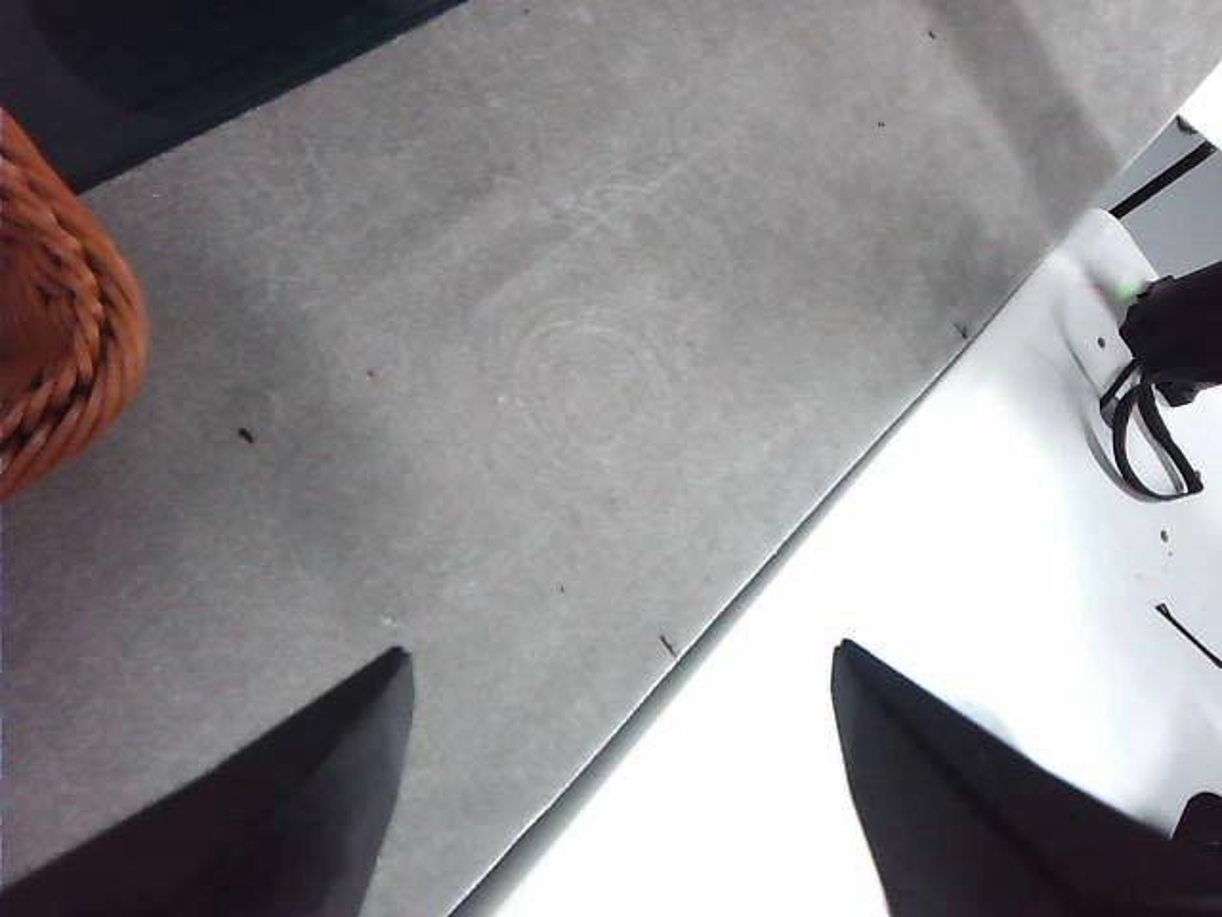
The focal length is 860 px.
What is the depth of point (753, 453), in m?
0.350
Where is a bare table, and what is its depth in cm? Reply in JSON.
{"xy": [573, 344], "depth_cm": 32.3}
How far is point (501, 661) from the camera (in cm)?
28.8
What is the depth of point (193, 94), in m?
0.278
